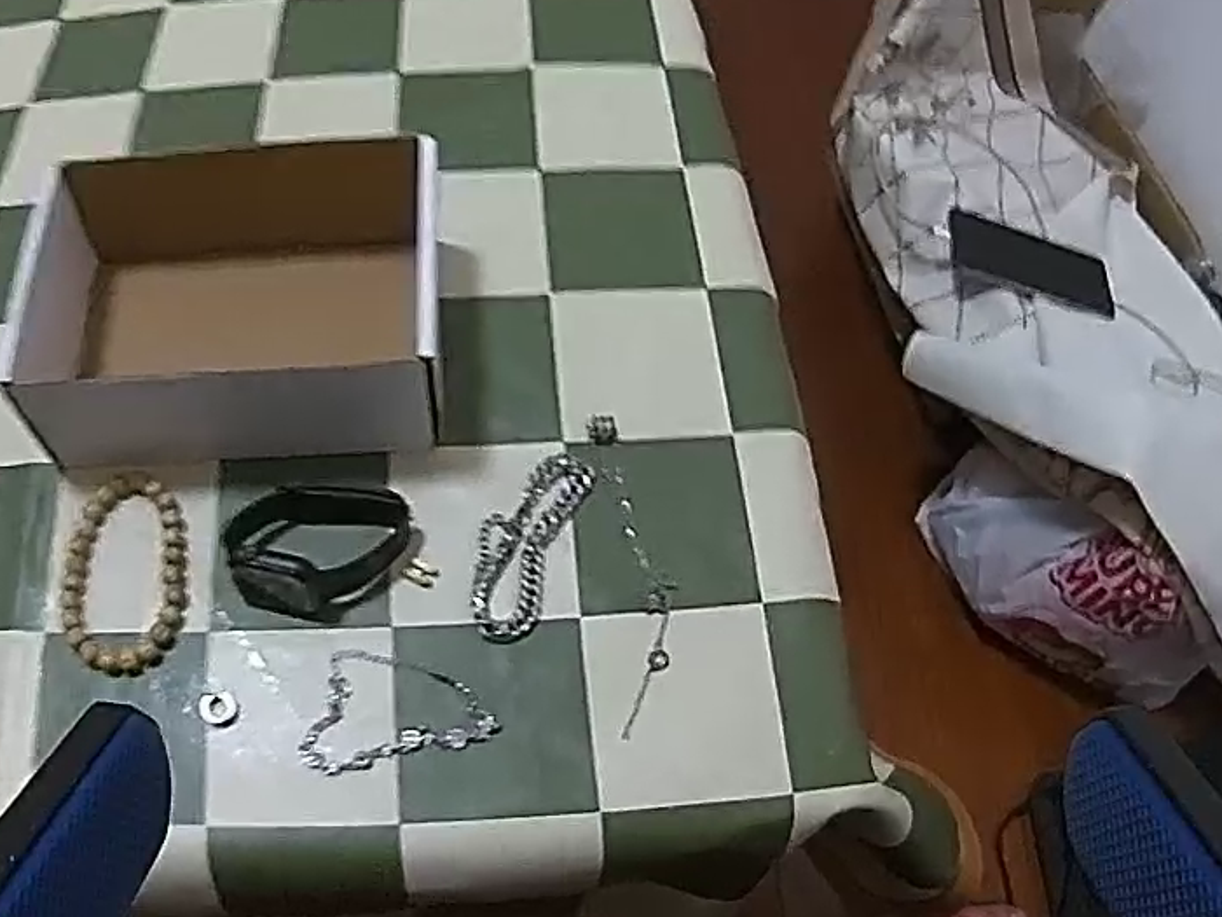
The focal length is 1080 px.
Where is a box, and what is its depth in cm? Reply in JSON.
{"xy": [201, 303], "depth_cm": 49.3}
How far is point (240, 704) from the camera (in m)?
0.401
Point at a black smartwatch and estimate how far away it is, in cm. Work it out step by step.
Location: (278, 579)
Edges: (224, 552), (411, 552)
Apparent size = 411 - 224 = 187 px
Actual size ≈ 7.6 cm
Depth = focal length * actual size / apparent size = 1080 * 7.6 / 187 = 43.9 cm
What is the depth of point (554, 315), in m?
0.509
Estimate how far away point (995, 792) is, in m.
0.849
